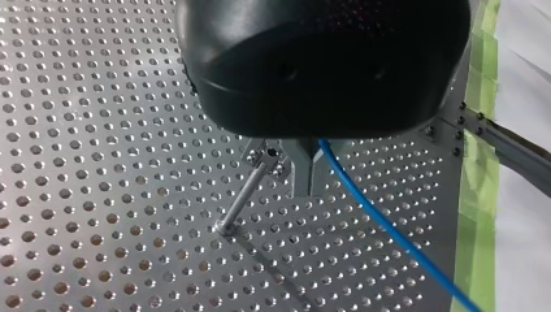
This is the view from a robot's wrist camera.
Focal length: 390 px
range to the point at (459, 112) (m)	0.539
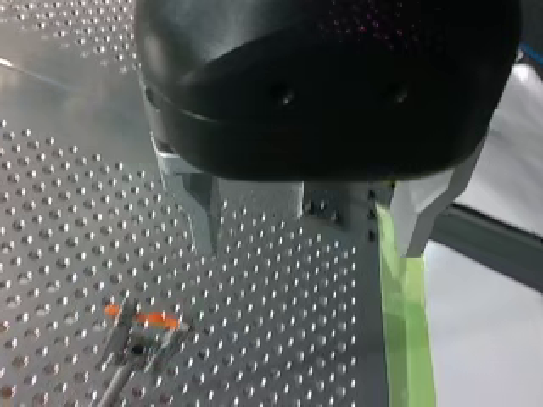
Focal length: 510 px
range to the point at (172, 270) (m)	0.423
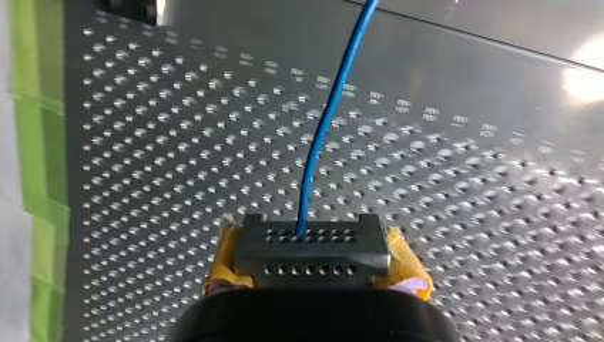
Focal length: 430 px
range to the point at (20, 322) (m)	0.510
